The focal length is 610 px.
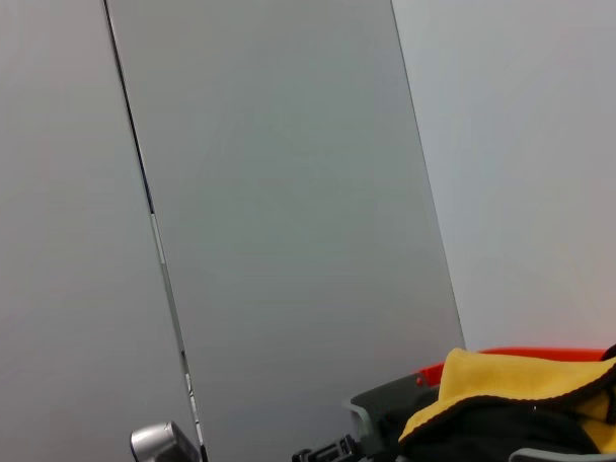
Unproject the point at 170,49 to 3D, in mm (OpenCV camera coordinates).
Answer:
(-176, -234, 795)

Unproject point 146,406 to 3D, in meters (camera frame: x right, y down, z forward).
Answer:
(-0.197, 0.215, 0.759)

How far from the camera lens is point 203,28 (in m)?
0.808

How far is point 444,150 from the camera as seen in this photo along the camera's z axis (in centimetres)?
84.5

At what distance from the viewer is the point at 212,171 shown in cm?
79.8

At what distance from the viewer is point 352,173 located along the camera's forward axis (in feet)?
2.771

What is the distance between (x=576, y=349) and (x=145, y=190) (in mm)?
546

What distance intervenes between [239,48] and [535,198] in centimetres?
42.3

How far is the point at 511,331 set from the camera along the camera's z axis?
785 mm

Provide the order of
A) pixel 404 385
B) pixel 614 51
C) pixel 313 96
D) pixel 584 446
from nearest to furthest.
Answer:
pixel 584 446 < pixel 614 51 < pixel 404 385 < pixel 313 96

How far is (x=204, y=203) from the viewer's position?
792 mm

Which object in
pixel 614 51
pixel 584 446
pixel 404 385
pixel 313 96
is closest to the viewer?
pixel 584 446

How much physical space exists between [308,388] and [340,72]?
432 millimetres

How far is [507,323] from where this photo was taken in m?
0.790

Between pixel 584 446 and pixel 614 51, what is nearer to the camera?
pixel 584 446

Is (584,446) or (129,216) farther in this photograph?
(129,216)

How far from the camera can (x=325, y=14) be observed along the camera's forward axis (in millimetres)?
855

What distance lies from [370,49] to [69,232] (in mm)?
472

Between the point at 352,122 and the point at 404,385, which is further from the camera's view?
the point at 352,122

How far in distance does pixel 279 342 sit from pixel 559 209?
37.9 centimetres

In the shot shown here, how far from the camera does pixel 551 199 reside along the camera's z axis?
2.295 ft

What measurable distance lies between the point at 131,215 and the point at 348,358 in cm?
33.7

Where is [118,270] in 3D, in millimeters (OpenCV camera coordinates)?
(-234, 48, 763)
